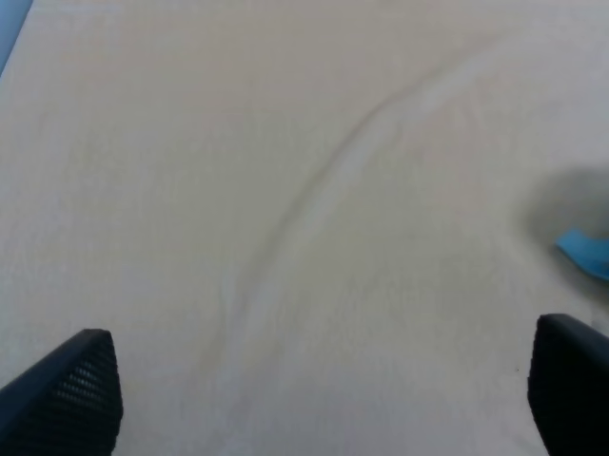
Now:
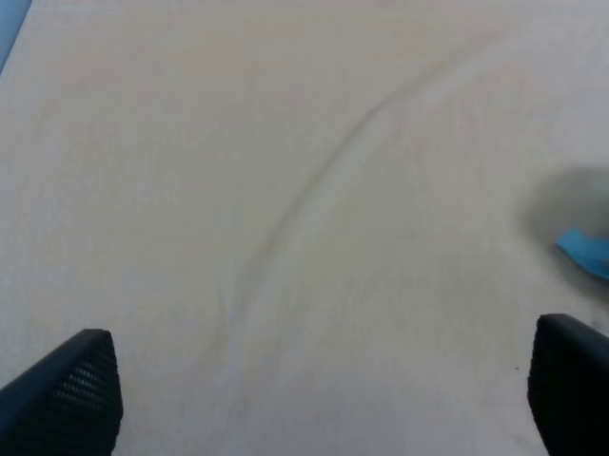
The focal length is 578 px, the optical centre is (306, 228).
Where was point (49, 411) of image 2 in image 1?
on the gripper
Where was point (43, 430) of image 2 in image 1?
on the gripper
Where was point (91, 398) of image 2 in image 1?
on the gripper
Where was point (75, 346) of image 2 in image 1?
on the gripper
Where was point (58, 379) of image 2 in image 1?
on the gripper
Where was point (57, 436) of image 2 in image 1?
on the gripper
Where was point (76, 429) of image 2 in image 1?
on the gripper
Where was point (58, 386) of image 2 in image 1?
on the gripper
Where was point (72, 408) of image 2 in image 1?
on the gripper
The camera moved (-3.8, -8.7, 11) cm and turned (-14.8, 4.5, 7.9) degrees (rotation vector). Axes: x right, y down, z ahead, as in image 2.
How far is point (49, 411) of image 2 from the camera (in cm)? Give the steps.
Match in image 1: it moves with the camera, so can't triangulate
Depth by eye ≈ 9.2 cm
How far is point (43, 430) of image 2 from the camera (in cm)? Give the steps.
Match in image 1: it moves with the camera, so can't triangulate
Depth by eye ≈ 9.0 cm
